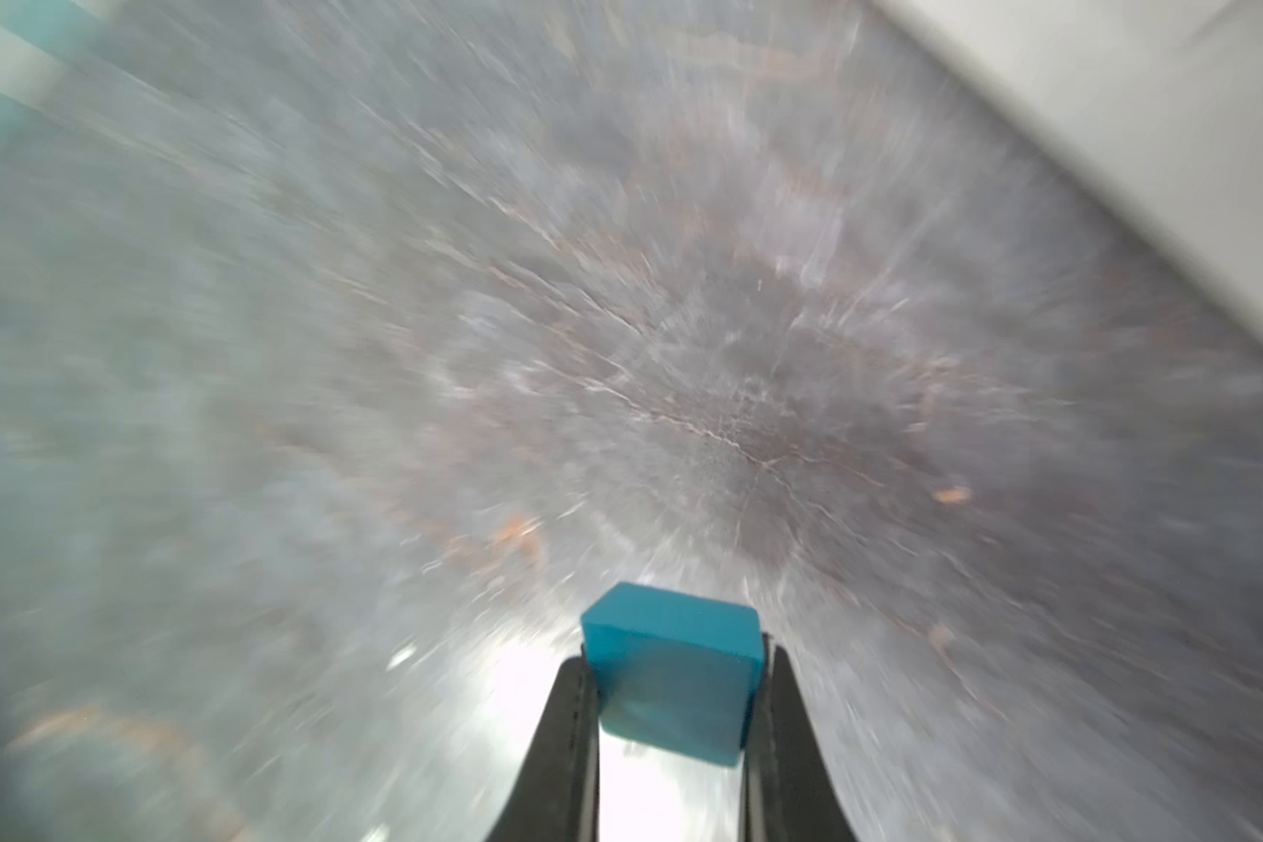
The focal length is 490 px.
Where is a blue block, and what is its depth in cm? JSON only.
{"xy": [675, 679], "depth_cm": 7.6}
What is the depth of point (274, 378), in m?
0.19
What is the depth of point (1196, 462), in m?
0.14
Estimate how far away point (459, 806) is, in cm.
16.7
